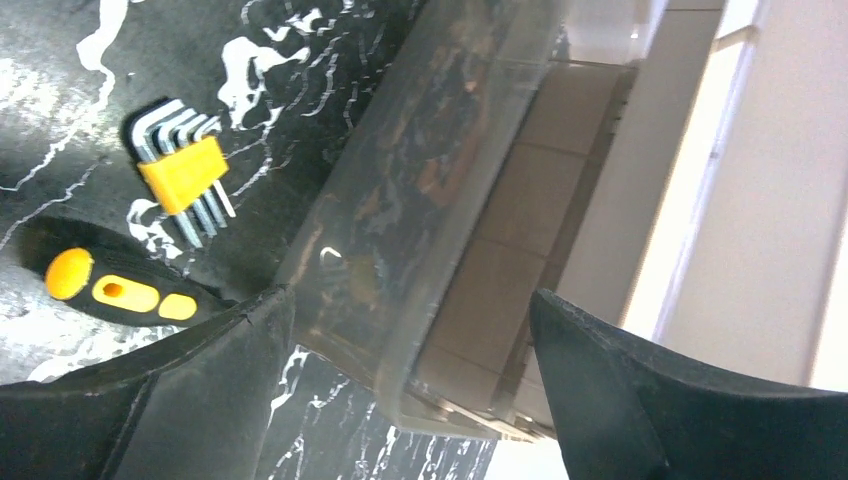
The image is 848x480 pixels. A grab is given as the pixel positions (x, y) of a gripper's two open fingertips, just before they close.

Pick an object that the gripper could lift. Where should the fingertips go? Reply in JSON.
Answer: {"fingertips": [[103, 343], [170, 241]]}

